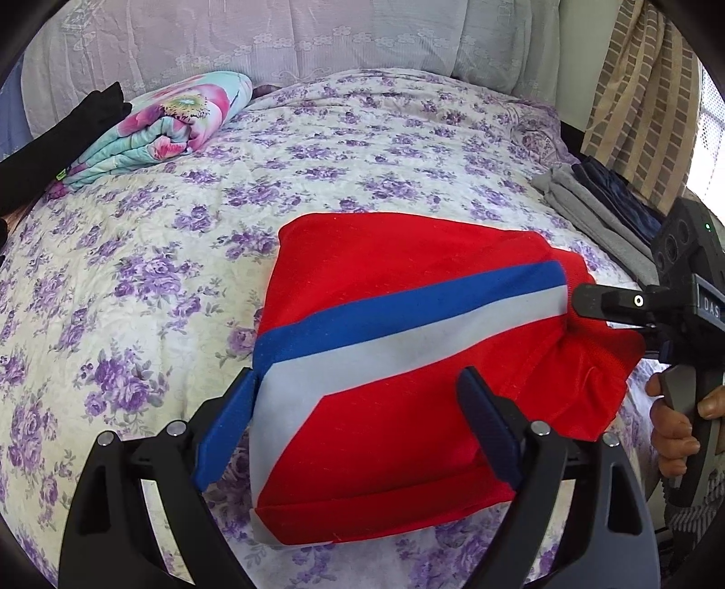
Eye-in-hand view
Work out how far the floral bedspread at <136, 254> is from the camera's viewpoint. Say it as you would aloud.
seven inches
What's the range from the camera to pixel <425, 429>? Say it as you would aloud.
four inches
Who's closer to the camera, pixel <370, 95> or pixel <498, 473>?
pixel <498, 473>
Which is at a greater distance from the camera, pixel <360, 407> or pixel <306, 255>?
pixel <306, 255>
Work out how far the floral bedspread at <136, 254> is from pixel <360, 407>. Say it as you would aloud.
nine inches
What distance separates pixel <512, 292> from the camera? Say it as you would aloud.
five inches
